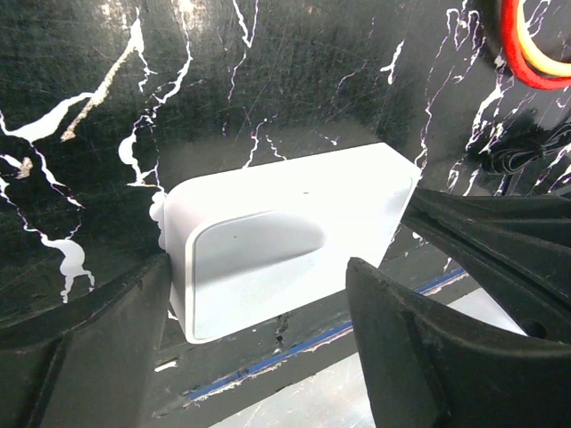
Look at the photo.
### farther from camera: the point at (173, 54) than the point at (428, 280)?
Options: No | Yes
No

### How far do you reckon the point at (43, 259) is from the point at (51, 405)?
Options: 0.072 m | 0.103 m
0.072 m

### At what distance from the camera does the point at (156, 180) appear?
Options: 0.066 m | 0.232 m | 0.124 m | 0.434 m
0.124 m

### Pick the nearer of the point at (422, 202) and the point at (51, 405).
Options: the point at (422, 202) | the point at (51, 405)
the point at (51, 405)

